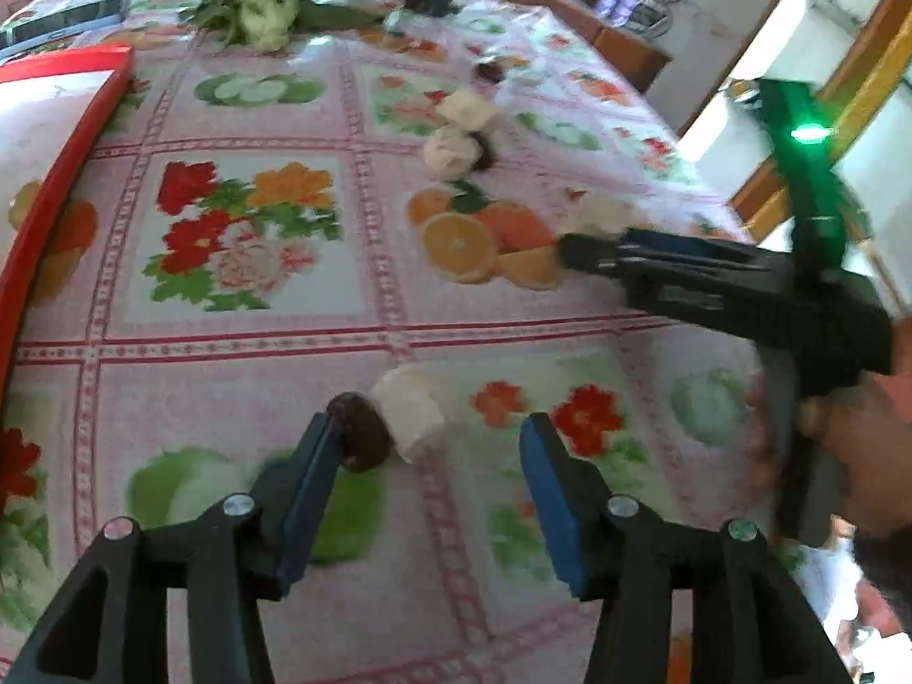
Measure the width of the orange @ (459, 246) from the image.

3.8 cm.

